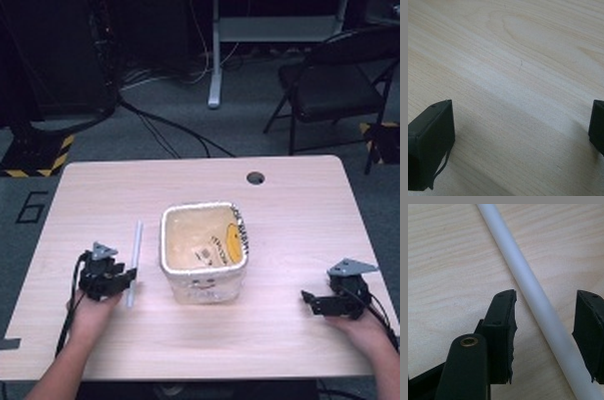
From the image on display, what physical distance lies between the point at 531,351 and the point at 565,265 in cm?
6.5

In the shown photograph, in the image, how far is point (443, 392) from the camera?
53 millimetres

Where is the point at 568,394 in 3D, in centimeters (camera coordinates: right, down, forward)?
(3.3, 4.8, 10.9)

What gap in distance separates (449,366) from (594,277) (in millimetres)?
114

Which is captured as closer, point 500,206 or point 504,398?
point 504,398

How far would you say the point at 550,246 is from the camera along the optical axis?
0.496ft

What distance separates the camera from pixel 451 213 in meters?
0.167

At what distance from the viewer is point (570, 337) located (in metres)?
0.121

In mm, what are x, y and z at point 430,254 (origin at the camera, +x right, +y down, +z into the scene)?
(-51, -32, 150)

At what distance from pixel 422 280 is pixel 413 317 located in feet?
0.081

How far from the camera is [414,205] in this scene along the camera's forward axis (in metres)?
0.171

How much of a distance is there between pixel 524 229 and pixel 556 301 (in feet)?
0.205

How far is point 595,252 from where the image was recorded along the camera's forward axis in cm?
14.8

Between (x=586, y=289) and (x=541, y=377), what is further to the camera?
(x=586, y=289)

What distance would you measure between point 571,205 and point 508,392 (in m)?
0.149

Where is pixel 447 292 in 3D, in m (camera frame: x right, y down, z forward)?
(-0.036, -0.006, 0.137)

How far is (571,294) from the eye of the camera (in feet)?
0.439

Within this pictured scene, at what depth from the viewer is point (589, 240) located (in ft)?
0.503

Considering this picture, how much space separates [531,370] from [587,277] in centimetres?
7.3

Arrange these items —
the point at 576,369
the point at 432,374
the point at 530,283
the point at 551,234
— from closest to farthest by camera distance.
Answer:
the point at 432,374
the point at 576,369
the point at 530,283
the point at 551,234

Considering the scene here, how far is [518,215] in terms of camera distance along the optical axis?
6.51 inches

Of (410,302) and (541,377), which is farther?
(410,302)

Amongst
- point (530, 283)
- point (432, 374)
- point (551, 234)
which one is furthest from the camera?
point (551, 234)
